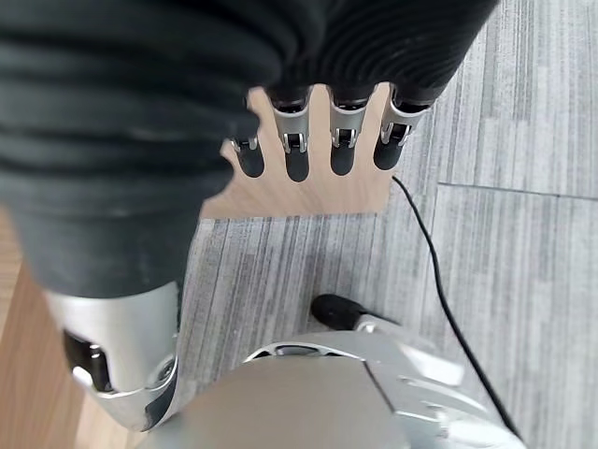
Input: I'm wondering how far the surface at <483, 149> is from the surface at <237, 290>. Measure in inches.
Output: 21.2 in
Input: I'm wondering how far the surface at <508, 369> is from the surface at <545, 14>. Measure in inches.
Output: 27.6 in
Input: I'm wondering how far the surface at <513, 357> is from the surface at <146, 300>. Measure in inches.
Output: 23.9 in
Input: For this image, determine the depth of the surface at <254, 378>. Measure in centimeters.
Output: 15.0 cm
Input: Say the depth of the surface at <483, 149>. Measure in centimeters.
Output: 55.3 cm
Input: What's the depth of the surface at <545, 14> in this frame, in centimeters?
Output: 58.2 cm
